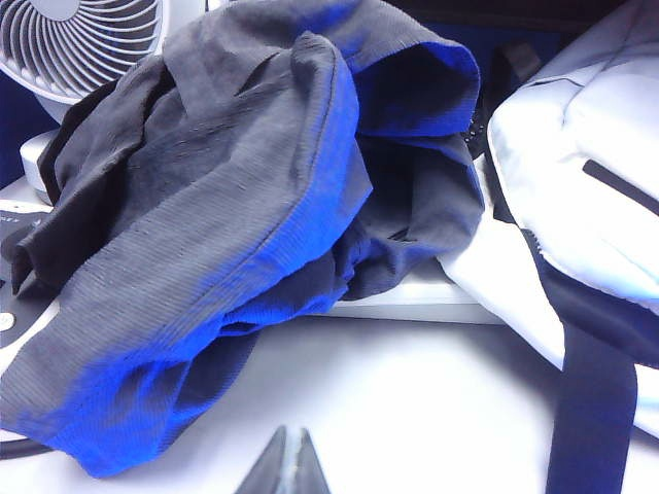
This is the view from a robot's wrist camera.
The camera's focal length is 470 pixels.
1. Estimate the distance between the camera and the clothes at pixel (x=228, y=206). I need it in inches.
7 inches from the camera.
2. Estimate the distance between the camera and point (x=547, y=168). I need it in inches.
11 inches from the camera.
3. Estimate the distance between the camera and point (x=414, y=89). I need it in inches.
11 inches from the camera.
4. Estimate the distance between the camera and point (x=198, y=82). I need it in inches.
11 inches from the camera.
